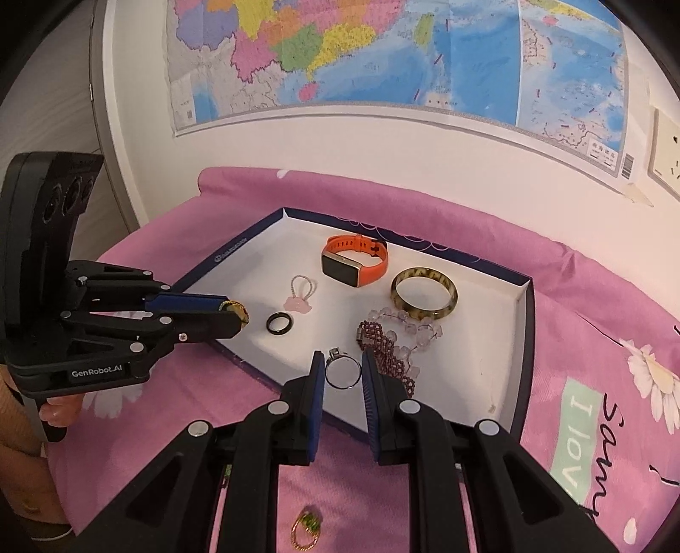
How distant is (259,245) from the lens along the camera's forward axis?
0.970 feet

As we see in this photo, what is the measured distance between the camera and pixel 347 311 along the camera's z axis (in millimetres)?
223

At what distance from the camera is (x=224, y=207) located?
41.7cm

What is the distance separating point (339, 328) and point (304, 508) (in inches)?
5.45

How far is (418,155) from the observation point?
27.9 cm

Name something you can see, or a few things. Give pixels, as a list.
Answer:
- wall map [382, 55]
- small setting [341, 370]
- green stone [310, 525]

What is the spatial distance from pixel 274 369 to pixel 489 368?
0.541 ft

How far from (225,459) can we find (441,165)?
1.088 feet

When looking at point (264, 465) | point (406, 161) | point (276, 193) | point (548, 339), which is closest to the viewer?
point (264, 465)

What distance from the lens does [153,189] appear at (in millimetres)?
828

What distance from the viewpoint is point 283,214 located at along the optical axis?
31.7cm

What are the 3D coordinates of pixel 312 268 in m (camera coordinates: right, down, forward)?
(-0.029, -0.027, 0.265)

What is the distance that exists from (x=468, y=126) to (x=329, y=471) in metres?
0.342

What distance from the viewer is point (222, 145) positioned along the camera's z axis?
453 millimetres

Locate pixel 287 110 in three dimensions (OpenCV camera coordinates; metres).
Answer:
(-0.085, -0.288, 0.329)

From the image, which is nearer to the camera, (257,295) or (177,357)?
(177,357)

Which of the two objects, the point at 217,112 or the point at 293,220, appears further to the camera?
the point at 217,112

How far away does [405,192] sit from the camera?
30.9cm
